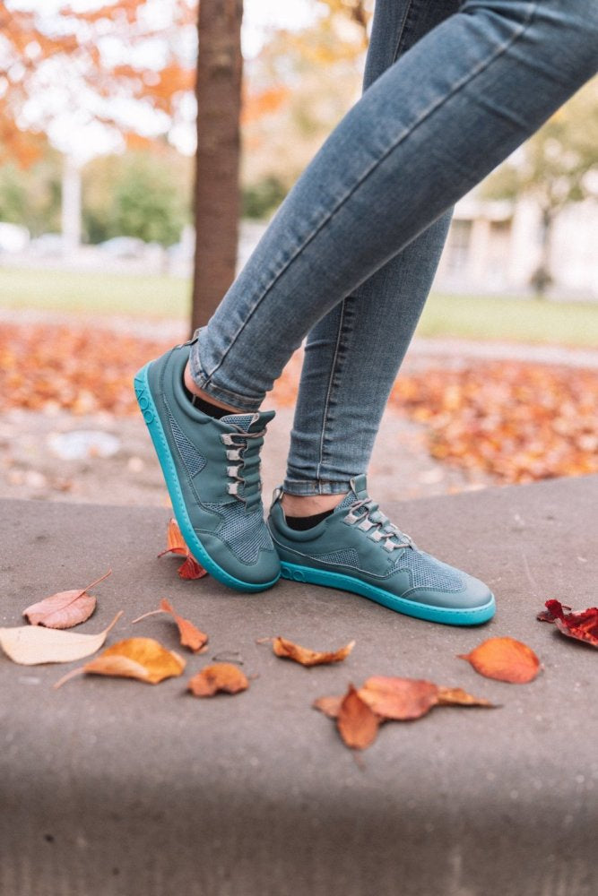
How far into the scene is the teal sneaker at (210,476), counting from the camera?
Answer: 1.119 m
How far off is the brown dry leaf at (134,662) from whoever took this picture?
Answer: 0.977 m
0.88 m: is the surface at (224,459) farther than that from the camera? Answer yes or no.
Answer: Yes
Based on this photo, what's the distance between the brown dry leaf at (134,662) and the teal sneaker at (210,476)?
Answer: 0.210 m
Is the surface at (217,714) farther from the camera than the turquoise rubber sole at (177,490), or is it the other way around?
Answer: The turquoise rubber sole at (177,490)
